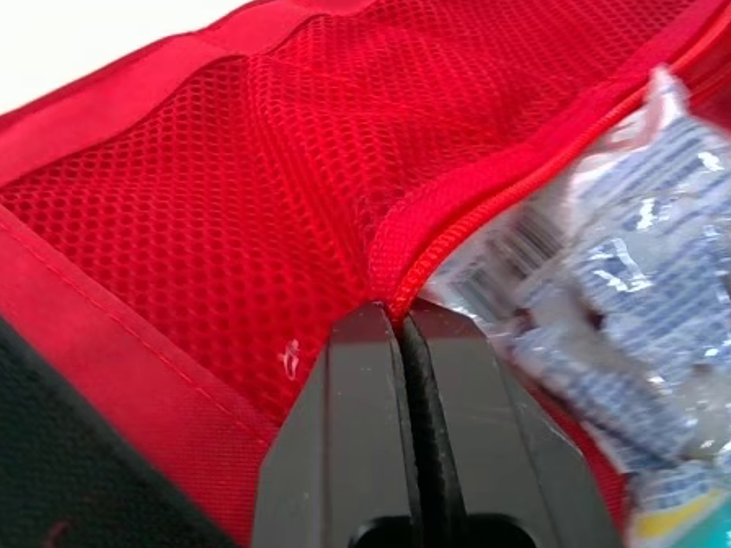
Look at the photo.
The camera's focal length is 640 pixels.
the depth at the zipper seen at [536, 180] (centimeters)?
11.7 cm.
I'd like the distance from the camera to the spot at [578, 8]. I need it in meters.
0.188 m.
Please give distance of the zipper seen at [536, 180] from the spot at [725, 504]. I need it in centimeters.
6.2 cm.
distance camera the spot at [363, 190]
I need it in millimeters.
130 mm.
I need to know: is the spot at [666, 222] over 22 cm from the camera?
No.
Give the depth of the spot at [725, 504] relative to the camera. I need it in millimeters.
107 mm.
